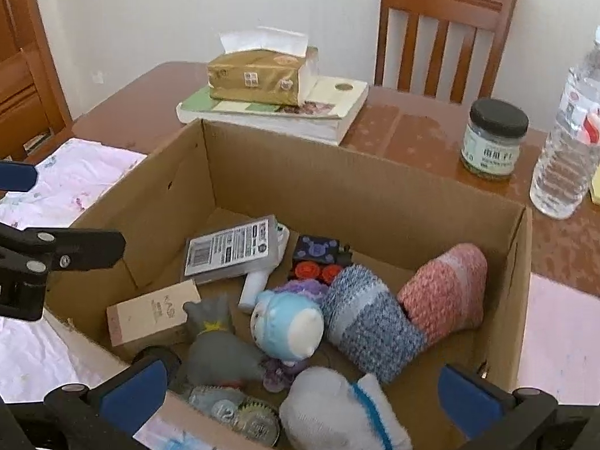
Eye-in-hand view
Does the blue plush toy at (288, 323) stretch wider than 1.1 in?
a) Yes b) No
a)
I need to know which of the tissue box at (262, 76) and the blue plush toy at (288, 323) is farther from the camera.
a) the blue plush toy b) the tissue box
b)
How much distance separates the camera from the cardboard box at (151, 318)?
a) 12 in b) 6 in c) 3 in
a)
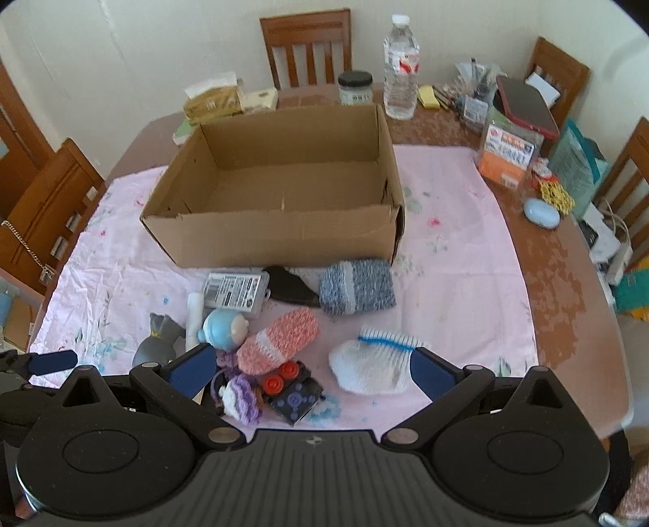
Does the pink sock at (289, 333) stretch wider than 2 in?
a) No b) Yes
a)
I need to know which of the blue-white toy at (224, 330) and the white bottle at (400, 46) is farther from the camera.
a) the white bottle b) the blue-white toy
a)
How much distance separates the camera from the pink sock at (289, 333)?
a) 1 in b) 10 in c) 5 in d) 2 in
b)
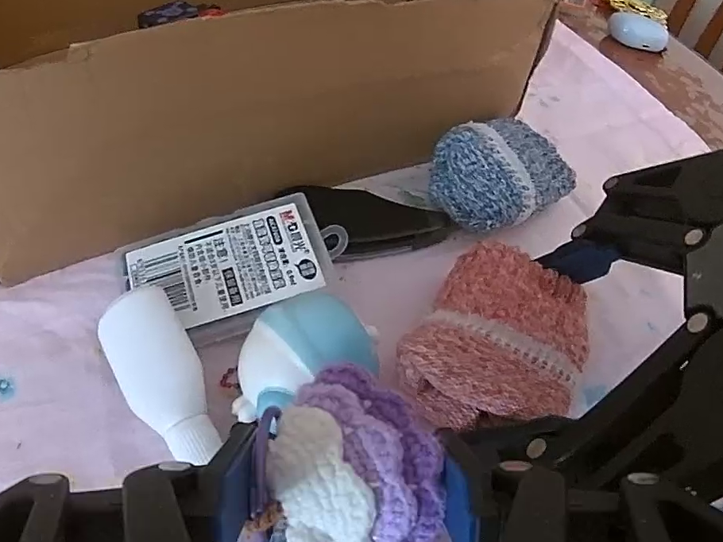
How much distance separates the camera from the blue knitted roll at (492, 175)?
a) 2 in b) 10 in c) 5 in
b)
